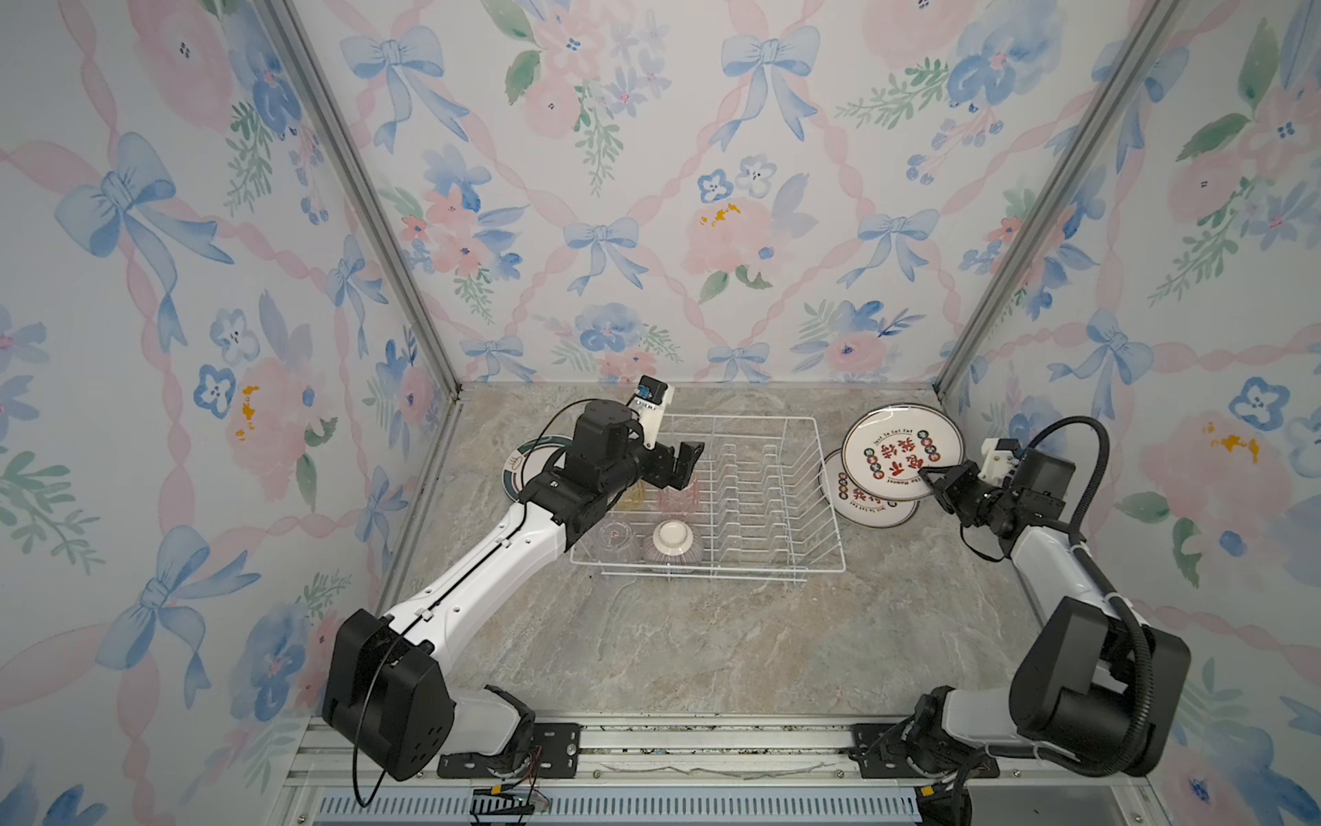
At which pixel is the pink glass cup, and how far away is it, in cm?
(686, 500), 93.9 cm
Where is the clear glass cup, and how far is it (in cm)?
(614, 535), 86.1 cm
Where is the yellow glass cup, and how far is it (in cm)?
(634, 500), 97.8 cm
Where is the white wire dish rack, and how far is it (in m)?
(757, 503), 1.025 m
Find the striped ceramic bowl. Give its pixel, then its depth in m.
(673, 538), 0.893 m
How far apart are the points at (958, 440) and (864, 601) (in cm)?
31.9
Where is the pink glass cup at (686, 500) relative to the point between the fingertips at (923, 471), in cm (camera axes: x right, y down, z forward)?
-40.5, 5.7, 5.8
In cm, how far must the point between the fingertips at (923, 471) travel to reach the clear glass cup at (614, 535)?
53.9
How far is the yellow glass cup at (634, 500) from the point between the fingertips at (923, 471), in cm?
51.6
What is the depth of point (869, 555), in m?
0.967
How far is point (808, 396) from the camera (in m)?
1.217
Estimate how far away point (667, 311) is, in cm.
110.8
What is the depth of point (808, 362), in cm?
122.3
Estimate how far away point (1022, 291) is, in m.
1.006
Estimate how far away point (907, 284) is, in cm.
105.6
